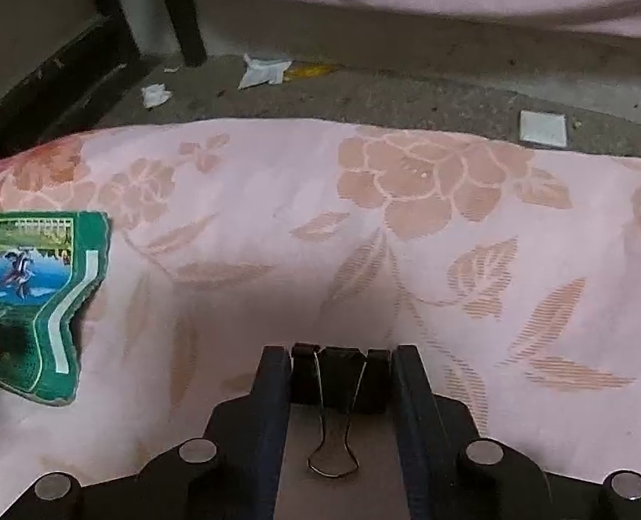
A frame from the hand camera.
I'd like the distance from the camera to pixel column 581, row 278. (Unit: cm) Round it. 12 centimeters
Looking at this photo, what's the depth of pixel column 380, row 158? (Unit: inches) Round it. 6 inches
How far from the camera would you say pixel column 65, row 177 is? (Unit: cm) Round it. 19 centimeters
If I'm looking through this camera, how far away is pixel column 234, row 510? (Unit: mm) 67 millimeters
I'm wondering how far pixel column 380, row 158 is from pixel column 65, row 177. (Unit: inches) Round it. 5 inches
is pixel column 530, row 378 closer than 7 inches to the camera yep
